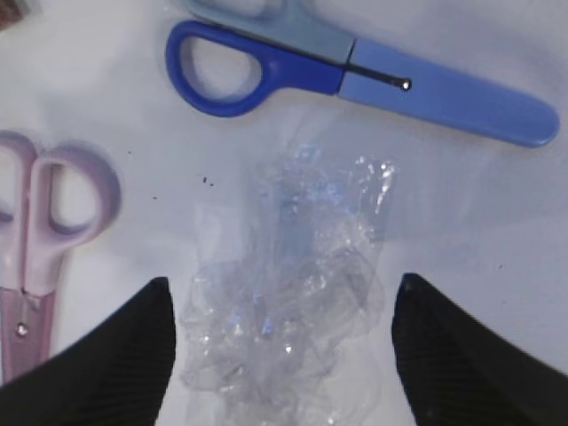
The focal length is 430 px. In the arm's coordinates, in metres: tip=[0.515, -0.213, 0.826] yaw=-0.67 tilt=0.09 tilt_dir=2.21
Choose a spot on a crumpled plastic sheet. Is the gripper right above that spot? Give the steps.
Crumpled plastic sheet: at (284, 284)
Spot straight below the gripper: (288, 229)
Gap right in the picture ≈ 0.000 m
Gap up in the picture ≈ -0.022 m
Picture right, in the arm's axes = (cos(yaw), sin(yaw)) = (cos(-0.67), sin(-0.67)) = (0.784, -0.621)
Picture up, in the arm's axes = (-sin(yaw), cos(yaw)) = (0.621, 0.784)
Move = gap right · picture right + gap up · picture up = 0.000 · (0.784, -0.621) + (-0.022) · (0.621, 0.784) = (-0.014, -0.017) m
Target = tip + move = (0.515, -0.213) + (-0.014, -0.017) = (0.501, -0.230) m
Distance to move = √((-0.014)² + (-0.017)²) = 0.022 m
Lined up (within 0.02 m)? 0.022 ≥ 0.02, so no
